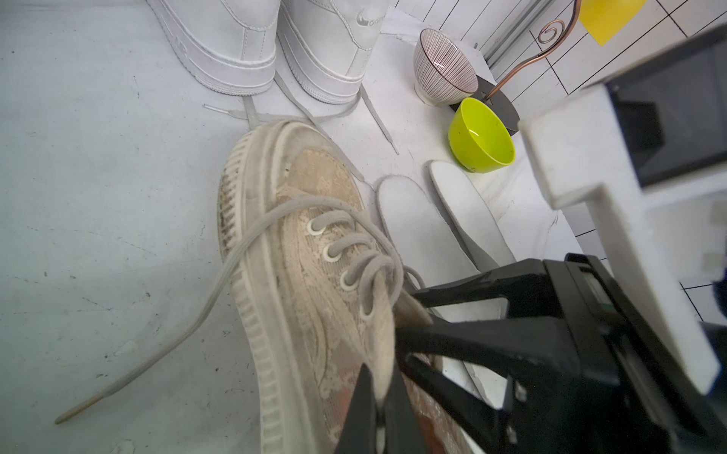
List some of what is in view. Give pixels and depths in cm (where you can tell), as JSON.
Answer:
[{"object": "striped bowl", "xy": [444, 63]}, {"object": "beige shoe", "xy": [315, 243], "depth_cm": 11.9}, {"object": "green bowl", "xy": [482, 137]}]

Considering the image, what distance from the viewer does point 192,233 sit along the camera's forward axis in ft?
0.58

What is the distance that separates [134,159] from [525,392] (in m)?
0.25

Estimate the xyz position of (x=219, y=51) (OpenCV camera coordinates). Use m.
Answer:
(-0.124, -0.133, 0.205)

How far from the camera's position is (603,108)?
7.3cm

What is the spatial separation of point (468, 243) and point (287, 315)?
0.25m

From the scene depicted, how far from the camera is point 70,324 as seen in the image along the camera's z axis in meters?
0.13

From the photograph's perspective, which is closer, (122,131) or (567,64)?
(122,131)

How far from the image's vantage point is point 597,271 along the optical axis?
12.5cm

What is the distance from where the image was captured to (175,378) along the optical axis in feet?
0.48

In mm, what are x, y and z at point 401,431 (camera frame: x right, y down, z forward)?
(7, 45, 60)

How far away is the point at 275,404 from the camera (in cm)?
9.8

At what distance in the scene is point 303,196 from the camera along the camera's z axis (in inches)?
5.13

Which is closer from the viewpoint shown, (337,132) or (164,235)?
(164,235)

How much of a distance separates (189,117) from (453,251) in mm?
273

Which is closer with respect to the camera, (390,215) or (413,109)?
(390,215)

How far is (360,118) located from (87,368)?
0.976ft

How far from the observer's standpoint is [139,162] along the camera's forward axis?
176 mm
